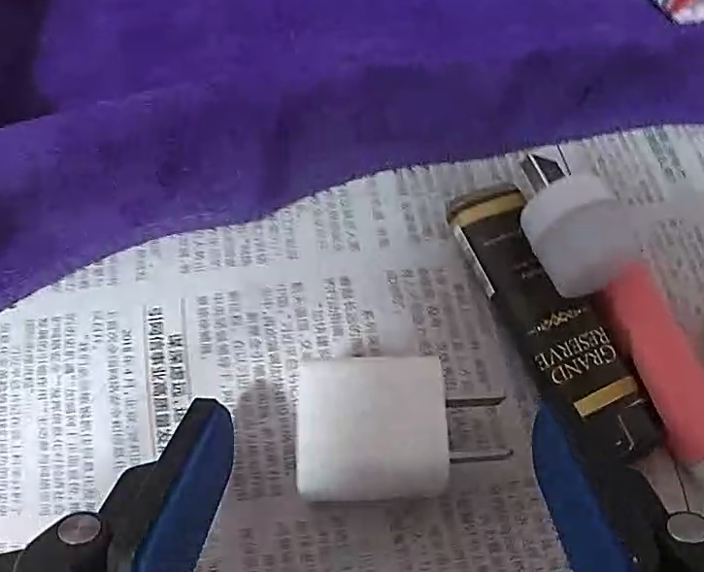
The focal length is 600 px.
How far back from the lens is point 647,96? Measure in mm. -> It's roughly 162 millimetres from the lens.
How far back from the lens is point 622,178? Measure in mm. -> It's roughly 167 millimetres from the lens.
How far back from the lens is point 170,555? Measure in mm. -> It's roughly 81 millimetres from the lens.
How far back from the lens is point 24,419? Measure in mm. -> It's roughly 130 millimetres from the lens.
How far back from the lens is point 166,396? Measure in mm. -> It's roughly 135 millimetres from the lens.
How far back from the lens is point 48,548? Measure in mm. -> It's roughly 70 millimetres from the lens.
